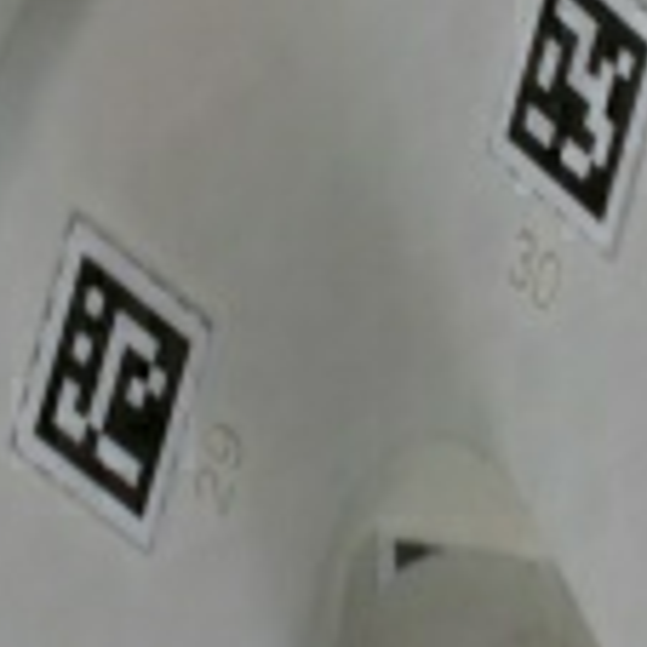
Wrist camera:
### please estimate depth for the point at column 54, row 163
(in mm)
~165 mm

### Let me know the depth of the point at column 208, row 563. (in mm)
~166 mm

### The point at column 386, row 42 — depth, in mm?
~164 mm

